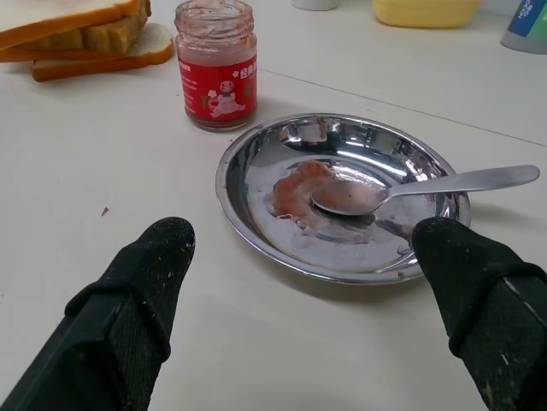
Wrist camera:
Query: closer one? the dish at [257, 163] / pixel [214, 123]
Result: the dish at [257, 163]
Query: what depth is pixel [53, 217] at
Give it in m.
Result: 0.19 m
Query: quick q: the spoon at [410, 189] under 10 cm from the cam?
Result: nope
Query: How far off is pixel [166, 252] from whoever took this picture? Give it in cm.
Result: 8 cm
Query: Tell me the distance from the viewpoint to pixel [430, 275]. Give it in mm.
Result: 94 mm
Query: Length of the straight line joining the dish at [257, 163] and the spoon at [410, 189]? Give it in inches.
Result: 4 in
